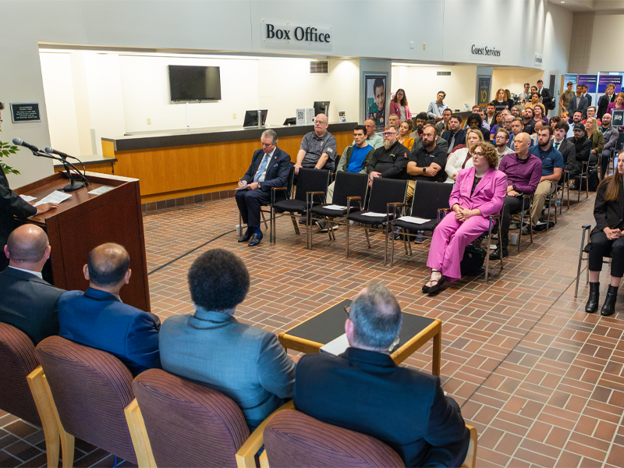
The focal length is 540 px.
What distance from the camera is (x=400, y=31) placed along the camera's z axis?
12.0 m

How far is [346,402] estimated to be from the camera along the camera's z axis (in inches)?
66.8

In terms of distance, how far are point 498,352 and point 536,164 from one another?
321cm

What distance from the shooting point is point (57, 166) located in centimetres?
706

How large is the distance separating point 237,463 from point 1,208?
101 inches

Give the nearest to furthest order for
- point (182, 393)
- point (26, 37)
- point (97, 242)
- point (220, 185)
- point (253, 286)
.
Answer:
point (182, 393) → point (97, 242) → point (253, 286) → point (26, 37) → point (220, 185)

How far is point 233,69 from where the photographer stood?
11663 mm

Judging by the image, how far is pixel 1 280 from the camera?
8.34ft

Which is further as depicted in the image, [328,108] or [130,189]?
[328,108]

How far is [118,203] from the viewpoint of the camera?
3674mm

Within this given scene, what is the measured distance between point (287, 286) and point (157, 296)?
123 cm

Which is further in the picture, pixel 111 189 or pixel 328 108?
pixel 328 108

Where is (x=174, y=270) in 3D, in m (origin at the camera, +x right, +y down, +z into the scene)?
(-1.46, 0.39, 5.74)

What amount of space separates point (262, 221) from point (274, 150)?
1.34 m

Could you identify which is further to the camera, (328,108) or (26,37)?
(328,108)

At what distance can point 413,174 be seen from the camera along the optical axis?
6.71 metres

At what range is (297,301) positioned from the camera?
4.87 meters

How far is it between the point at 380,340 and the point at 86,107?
8.50 meters

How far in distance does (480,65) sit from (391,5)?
5800mm

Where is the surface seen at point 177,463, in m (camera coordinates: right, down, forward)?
(-0.50, 0.85, 1.99)

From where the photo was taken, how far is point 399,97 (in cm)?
1162

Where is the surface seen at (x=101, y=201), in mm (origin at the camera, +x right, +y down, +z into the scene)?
(-1384, -213, 3541)

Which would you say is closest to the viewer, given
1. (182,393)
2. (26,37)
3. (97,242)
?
(182,393)
